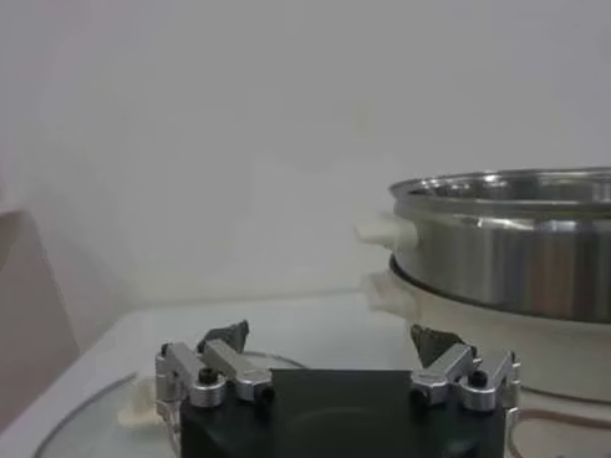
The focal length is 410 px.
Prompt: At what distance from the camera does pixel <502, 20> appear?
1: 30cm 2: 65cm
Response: 2

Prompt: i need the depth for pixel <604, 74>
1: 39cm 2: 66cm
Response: 2

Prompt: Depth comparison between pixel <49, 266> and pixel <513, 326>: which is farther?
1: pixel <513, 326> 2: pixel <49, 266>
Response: 2

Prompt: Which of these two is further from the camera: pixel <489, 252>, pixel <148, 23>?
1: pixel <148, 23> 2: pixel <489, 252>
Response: 1

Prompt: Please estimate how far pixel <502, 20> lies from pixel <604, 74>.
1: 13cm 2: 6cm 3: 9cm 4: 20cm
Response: 4

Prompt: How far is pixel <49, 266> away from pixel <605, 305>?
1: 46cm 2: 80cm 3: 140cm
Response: 2

